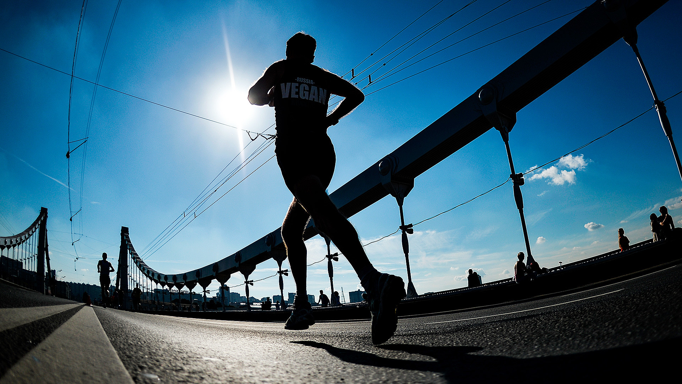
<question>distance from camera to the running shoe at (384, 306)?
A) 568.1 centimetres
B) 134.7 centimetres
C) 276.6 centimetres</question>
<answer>B</answer>
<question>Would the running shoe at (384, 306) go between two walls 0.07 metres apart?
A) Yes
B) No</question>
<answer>B</answer>
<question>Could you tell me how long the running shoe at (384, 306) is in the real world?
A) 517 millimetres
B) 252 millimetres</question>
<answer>B</answer>
